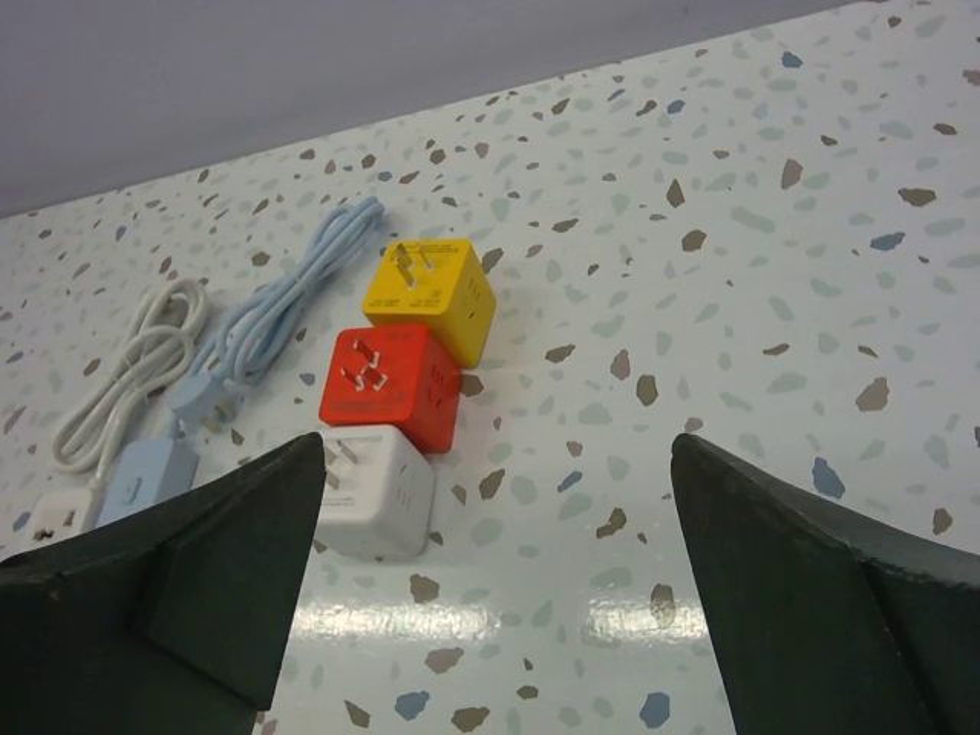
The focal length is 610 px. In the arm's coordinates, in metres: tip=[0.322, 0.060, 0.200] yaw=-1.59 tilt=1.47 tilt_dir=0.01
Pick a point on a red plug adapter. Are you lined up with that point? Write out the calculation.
Red plug adapter: pixel (392, 375)
Where the gripper would land if lowered vertically: (620, 613)
Offset right in the picture ≈ -0.103 m
Offset up in the picture ≈ 0.120 m
Picture right, in the arm's axes = (cos(yaw), sin(yaw)) = (cos(-1.59), sin(-1.59)) = (-0.019, -1.000)
Picture up, in the arm's axes = (-sin(yaw), cos(yaw)) = (1.000, -0.019)
Move = offset right × picture right + offset up × picture up = -0.103 × (-0.019, -1.000) + 0.120 × (1.000, -0.019) = (0.122, 0.101) m
Goal = tip + move = (0.322, 0.060) + (0.122, 0.101) = (0.444, 0.161) m
Distance to move = √(0.122² + 0.101²) = 0.158 m
Lined up (within 0.02 m)? 0.158 ≥ 0.02, so no
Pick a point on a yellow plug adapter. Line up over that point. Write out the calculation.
Yellow plug adapter: pixel (431, 282)
Where the gripper would land if lowered vertically: (620, 613)
Offset right in the picture ≈ -0.082 m
Offset up in the picture ≈ 0.179 m
Picture right, in the arm's axes = (cos(yaw), sin(yaw)) = (cos(-1.59), sin(-1.59)) = (-0.019, -1.000)
Picture up, in the arm's axes = (-sin(yaw), cos(yaw)) = (1.000, -0.019)
Move = offset right × picture right + offset up × picture up = -0.082 × (-0.019, -1.000) + 0.179 × (1.000, -0.019) = (0.181, 0.079) m
Goal = tip + move = (0.322, 0.060) + (0.181, 0.079) = (0.503, 0.139) m
Distance to move = √(0.181² + 0.079²) = 0.197 m
Lined up before the move (within 0.02 m)? 0.197 ≥ 0.02, so no
